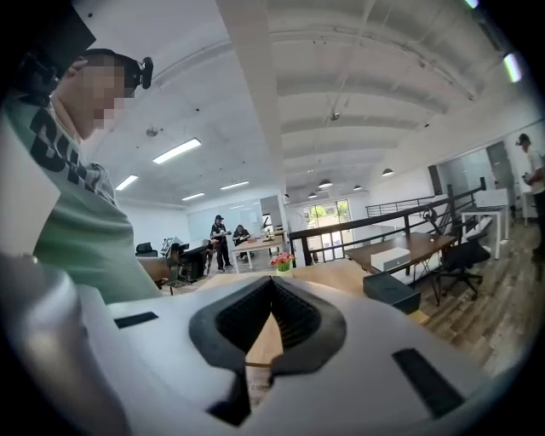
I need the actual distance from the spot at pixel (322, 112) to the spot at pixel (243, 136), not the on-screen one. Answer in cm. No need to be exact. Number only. 235
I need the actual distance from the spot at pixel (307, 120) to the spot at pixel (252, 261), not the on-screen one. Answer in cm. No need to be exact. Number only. 469
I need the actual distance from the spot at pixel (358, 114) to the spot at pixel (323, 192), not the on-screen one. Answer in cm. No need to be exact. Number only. 552
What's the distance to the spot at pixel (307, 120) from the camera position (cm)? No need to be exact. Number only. 316
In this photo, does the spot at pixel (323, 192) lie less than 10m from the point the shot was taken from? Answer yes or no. Yes.
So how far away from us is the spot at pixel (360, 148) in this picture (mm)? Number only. 4600
